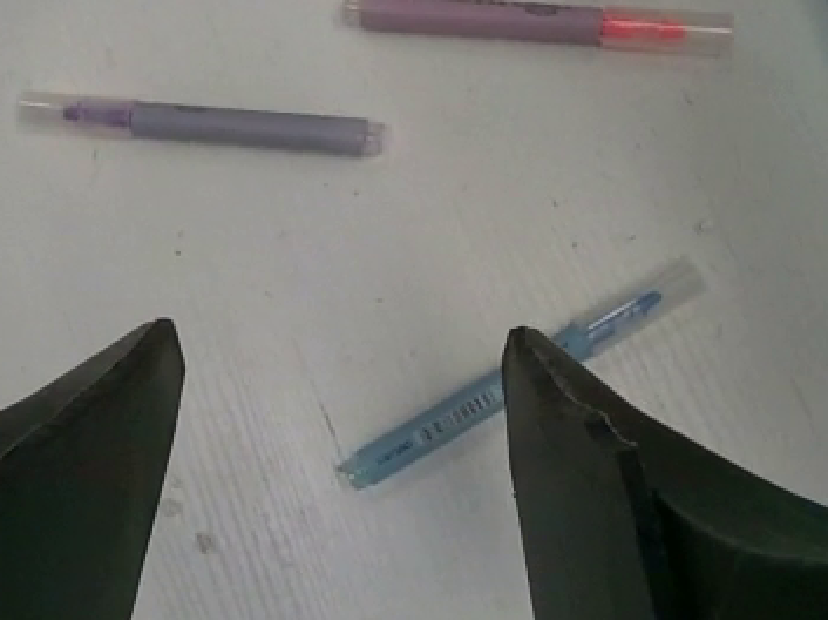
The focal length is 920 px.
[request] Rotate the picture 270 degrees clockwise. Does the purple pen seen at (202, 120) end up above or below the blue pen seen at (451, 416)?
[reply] Below
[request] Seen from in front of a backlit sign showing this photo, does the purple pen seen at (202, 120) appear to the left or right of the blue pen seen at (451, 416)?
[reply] Left
